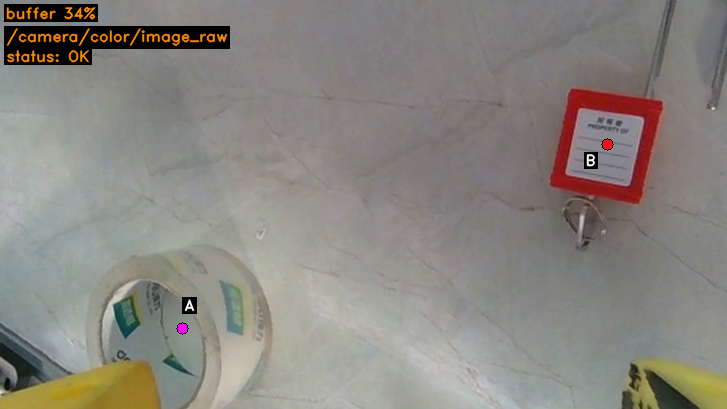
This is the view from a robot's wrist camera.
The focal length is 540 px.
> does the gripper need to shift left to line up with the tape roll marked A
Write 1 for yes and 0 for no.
1
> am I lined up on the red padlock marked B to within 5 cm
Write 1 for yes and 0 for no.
0
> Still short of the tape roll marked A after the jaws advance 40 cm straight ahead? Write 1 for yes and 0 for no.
0
